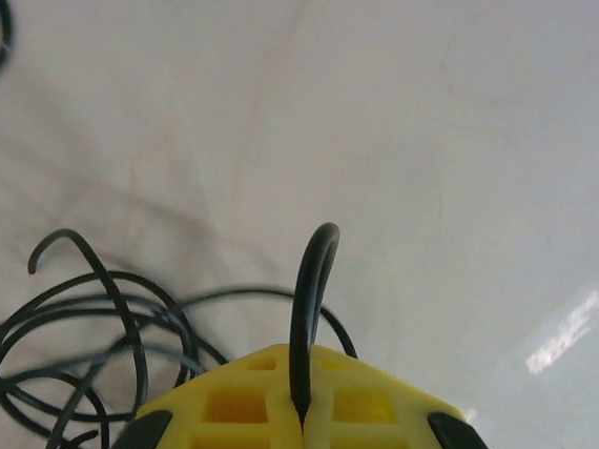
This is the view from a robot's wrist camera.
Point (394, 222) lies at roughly 14.0cm from the camera.
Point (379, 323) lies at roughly 14.5cm from the camera.
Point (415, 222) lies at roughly 13.8cm from the camera.
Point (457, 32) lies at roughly 12.8cm from the camera.
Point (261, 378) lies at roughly 7.6cm from the camera.
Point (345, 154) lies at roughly 14.1cm from the camera.
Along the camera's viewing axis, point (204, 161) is 15.2cm out.
